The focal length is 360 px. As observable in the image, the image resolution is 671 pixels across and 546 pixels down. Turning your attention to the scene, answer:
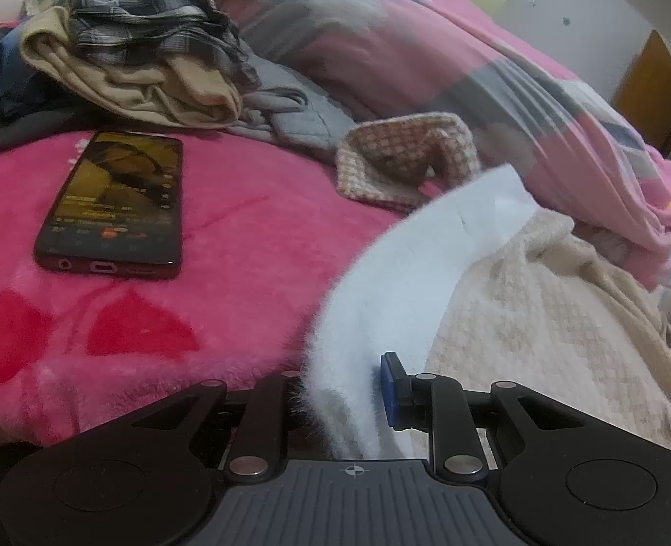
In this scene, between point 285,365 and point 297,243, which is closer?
point 285,365

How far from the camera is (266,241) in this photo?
20.1 centimetres

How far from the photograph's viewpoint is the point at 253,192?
239 mm

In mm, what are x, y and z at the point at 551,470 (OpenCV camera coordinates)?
(39, 36, 50)

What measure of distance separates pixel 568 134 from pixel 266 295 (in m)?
0.50

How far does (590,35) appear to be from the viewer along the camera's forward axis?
1.58 meters

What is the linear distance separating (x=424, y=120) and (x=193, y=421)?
315 millimetres

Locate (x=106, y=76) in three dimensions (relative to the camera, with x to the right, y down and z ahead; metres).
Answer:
(-0.162, -0.136, 0.189)

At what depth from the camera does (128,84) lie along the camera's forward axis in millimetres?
208

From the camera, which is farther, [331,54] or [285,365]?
[331,54]

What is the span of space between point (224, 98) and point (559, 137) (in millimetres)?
449

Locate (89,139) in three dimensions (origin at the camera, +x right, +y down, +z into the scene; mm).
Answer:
(-171, -91, 196)

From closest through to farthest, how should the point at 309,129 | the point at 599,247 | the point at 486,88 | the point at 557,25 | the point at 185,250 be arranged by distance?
1. the point at 185,250
2. the point at 309,129
3. the point at 486,88
4. the point at 599,247
5. the point at 557,25

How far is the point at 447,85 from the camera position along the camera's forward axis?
1.395 ft

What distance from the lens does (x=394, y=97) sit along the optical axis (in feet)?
1.48

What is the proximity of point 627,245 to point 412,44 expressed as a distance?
0.52 meters

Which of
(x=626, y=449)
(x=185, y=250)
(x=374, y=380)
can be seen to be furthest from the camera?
(x=185, y=250)

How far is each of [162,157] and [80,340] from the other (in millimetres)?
148

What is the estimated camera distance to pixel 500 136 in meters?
0.45

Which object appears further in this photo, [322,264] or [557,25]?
[557,25]

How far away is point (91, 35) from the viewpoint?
0.16m

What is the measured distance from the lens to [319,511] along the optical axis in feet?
0.16

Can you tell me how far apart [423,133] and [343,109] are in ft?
0.59
